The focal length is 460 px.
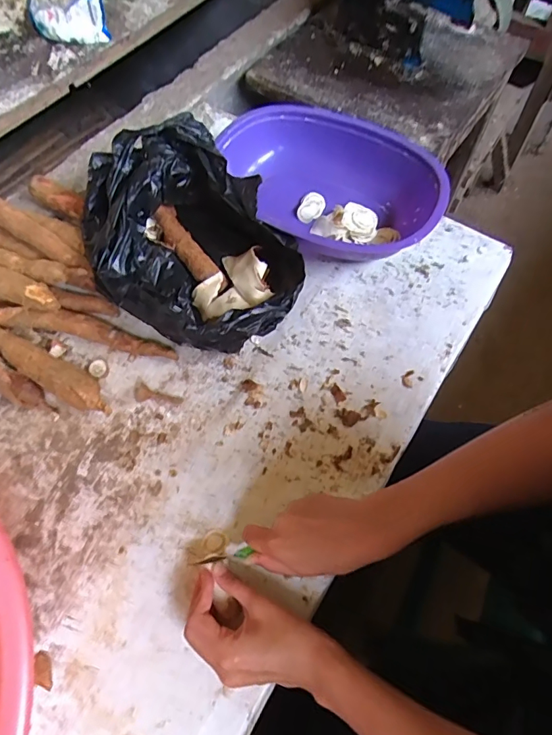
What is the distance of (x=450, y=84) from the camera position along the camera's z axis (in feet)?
2.351

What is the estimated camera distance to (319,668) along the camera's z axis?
35.7 cm

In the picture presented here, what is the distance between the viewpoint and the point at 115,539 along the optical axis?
0.457 meters

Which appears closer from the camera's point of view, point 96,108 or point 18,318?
point 18,318

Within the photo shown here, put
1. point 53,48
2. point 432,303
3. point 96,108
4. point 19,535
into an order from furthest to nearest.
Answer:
point 96,108 > point 53,48 > point 432,303 > point 19,535

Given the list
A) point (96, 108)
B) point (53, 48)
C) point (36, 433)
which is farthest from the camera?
point (96, 108)

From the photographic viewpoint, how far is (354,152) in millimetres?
616

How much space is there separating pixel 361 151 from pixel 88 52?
0.508 meters

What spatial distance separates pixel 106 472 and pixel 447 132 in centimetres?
66.5

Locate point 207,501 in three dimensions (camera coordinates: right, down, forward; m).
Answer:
(-0.068, 0.134, 0.467)

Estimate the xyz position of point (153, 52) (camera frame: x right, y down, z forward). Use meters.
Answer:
(-0.327, -0.842, 1.189)

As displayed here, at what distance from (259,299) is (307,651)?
348 mm

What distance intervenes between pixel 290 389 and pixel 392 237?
0.252 m

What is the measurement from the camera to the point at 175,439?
19.60 inches

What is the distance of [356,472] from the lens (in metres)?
0.477

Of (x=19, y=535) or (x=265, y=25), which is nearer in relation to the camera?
(x=19, y=535)

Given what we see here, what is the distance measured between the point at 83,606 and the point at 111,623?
3.1 cm

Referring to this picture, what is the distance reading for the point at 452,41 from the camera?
2.506 feet

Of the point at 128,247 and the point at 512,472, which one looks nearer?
the point at 512,472

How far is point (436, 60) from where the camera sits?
73.3cm

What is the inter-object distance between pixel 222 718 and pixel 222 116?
77.2 centimetres

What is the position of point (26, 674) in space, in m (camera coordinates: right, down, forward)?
(-0.165, 0.203, 0.315)

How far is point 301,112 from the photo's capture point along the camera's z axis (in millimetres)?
617
